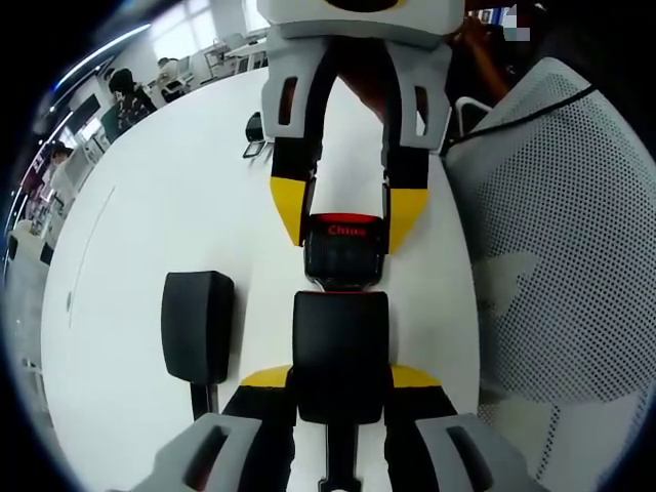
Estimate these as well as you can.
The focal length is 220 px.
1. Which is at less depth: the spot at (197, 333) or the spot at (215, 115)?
Going with the spot at (197, 333).
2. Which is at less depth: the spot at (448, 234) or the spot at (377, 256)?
Going with the spot at (377, 256).
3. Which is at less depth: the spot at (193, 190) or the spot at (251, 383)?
Going with the spot at (251, 383).
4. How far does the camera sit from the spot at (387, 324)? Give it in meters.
It's about 0.106 meters away.
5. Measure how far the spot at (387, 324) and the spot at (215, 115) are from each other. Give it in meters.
Close to 0.405 meters.
